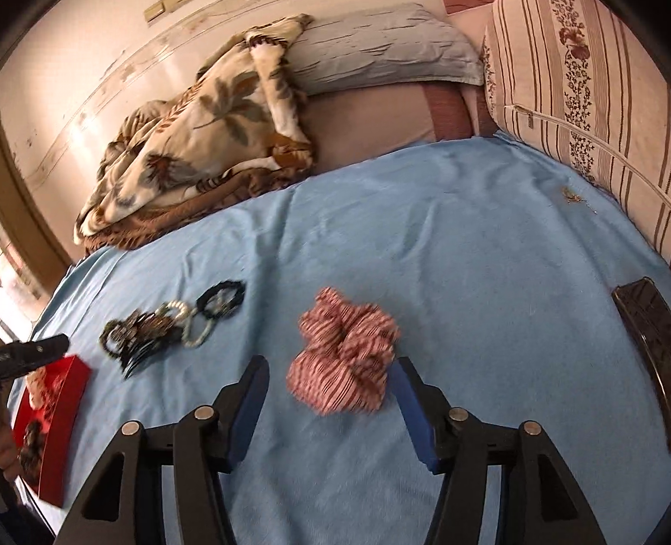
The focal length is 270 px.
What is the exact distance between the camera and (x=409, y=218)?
0.286m

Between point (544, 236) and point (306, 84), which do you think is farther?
point (306, 84)

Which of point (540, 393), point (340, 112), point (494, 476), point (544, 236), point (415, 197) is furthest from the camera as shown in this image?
point (340, 112)

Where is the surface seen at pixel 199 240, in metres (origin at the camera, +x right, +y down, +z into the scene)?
(-0.232, -0.059, 0.412)

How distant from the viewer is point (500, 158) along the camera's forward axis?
356mm

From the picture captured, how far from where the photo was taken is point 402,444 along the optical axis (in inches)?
4.94

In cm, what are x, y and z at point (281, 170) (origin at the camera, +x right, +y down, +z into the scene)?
(-10.2, -19.8, 48.1)

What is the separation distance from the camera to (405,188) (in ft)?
1.123

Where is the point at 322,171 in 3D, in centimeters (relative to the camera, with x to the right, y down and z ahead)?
(-2.4, -20.0, 50.1)

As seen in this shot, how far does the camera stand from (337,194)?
0.384 m

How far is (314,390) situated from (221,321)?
0.150m

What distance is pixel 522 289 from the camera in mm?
177

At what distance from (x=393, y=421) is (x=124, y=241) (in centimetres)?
72.5

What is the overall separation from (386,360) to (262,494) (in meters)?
0.118

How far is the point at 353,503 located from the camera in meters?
0.104

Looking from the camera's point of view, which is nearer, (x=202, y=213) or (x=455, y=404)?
(x=455, y=404)

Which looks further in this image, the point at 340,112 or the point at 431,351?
the point at 340,112

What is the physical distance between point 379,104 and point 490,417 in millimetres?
524

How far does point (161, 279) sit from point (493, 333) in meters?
0.436

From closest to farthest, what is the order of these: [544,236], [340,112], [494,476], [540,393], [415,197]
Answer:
[494,476]
[540,393]
[544,236]
[415,197]
[340,112]

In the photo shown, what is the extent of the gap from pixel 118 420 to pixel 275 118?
49.9 cm

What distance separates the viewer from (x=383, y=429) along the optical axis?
0.136 metres

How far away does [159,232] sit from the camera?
51.8 cm
